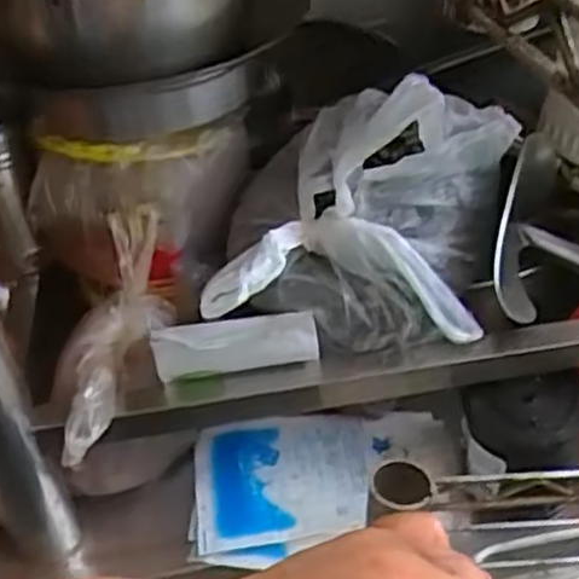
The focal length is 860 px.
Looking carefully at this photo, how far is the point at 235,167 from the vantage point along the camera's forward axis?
0.65 m

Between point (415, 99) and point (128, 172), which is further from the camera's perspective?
point (128, 172)

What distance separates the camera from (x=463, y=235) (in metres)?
0.60

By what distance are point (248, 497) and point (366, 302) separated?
0.19 m

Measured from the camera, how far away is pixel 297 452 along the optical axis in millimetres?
678

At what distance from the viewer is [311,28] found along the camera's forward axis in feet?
2.59

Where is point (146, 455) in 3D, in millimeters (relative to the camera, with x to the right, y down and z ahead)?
(-109, 127, 658)

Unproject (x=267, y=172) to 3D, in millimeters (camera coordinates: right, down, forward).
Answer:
(-16, -88, 654)

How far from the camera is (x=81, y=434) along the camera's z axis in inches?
21.94

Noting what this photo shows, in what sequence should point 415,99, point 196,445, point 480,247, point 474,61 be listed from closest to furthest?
1. point 415,99
2. point 480,247
3. point 196,445
4. point 474,61

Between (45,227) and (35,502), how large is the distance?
205mm

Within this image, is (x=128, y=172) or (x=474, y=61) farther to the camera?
(x=474, y=61)

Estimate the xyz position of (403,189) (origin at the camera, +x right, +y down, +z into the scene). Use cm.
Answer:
(7.8, -6.8, 58.7)

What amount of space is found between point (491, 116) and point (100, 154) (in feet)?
0.91

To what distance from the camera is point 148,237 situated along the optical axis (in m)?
0.65

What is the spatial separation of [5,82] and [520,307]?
0.40 meters

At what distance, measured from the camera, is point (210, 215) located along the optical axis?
0.66 meters

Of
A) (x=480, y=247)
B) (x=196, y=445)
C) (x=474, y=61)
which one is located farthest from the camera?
(x=474, y=61)

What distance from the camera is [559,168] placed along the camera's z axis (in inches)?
26.76

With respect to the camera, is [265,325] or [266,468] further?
[266,468]

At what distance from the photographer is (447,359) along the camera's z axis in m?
0.60

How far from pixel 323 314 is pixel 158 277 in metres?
0.15

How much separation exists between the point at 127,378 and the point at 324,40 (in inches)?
14.83
